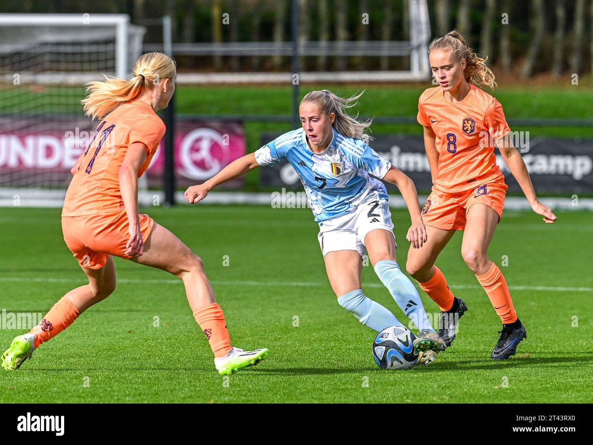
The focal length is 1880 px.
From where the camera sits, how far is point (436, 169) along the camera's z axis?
12.7 m

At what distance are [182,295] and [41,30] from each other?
20.1 meters

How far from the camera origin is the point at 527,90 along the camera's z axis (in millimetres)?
76501

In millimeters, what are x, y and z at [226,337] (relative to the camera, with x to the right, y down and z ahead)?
(-400, 661, 10766)

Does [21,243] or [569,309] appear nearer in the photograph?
[569,309]

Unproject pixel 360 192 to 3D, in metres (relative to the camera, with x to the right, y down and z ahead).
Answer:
(0.41, -0.19, 12.13)

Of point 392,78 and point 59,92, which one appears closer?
point 59,92

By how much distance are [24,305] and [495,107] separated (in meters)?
5.72

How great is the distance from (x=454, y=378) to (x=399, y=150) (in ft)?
81.2

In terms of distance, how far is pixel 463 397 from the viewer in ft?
32.4

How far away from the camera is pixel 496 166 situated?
40.4ft

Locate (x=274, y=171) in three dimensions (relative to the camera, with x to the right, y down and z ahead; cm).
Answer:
(-44, -99, 3697)

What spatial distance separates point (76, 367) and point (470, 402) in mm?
2926

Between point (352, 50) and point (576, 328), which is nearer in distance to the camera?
point (576, 328)

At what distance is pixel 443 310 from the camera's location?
13.2 metres

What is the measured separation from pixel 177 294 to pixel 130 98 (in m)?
7.19

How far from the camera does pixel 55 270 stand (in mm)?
21187

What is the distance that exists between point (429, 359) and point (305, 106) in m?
1.73

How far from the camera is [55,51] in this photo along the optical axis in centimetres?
3791

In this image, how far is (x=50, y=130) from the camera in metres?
36.7

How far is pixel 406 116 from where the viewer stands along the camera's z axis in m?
64.8

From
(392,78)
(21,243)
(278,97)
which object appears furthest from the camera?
(278,97)

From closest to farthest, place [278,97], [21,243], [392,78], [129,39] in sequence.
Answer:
[21,243] → [129,39] → [392,78] → [278,97]
